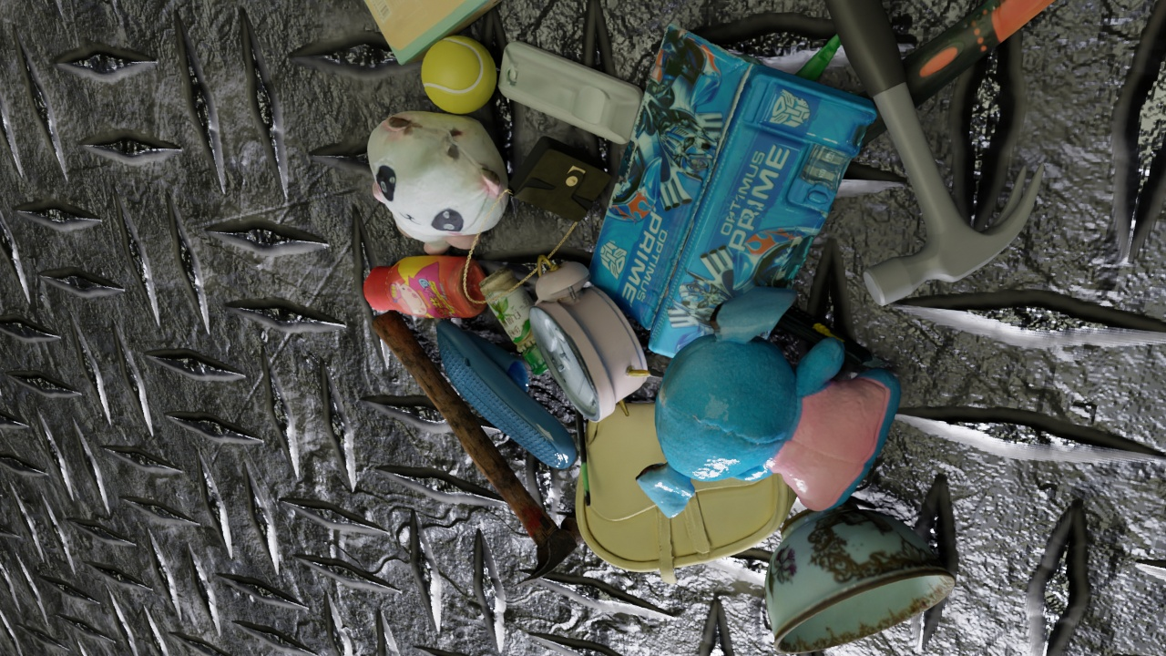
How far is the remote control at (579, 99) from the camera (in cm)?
71.3
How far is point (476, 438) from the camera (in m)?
0.878
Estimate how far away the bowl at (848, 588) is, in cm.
72.5
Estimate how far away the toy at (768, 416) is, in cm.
65.4
